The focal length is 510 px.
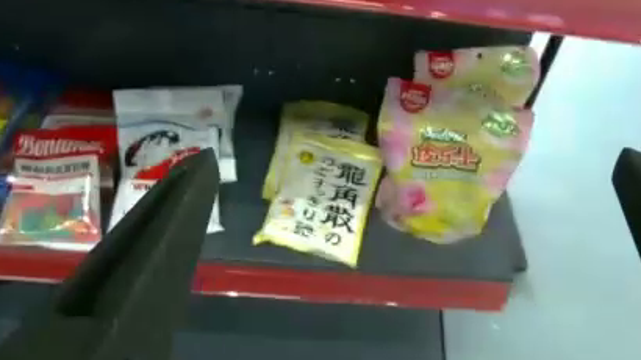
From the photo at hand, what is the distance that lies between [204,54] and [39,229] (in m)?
0.321

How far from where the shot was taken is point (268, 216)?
0.672 m

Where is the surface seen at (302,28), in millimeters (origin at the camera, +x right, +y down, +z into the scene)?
(-23, -214, 743)

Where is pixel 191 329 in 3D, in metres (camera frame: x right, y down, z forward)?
(-0.244, 0.289, 1.020)

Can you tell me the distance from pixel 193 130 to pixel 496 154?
0.401m

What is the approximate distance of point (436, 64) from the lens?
0.614 metres

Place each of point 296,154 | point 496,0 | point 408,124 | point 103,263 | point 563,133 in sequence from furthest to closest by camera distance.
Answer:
point 563,133, point 296,154, point 408,124, point 496,0, point 103,263

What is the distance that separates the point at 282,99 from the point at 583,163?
1.053m

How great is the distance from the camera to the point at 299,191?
690mm

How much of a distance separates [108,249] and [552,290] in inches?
51.02

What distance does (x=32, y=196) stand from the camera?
2.198 ft

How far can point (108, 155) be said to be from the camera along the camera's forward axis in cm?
70.0

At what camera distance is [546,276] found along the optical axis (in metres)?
1.230

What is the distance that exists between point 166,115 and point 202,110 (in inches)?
1.86

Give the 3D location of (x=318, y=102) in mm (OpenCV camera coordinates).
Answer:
(-1, -121, 824)

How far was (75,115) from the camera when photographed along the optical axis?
768 mm

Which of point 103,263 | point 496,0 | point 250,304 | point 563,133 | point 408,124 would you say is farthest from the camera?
point 563,133

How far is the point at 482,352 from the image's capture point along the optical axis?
1.104 m

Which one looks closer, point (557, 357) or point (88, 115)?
point (88, 115)

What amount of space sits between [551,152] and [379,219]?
3.282ft

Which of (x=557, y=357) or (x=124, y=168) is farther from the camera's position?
(x=557, y=357)

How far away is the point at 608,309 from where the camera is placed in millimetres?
1190

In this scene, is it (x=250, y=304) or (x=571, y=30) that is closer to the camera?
(x=571, y=30)
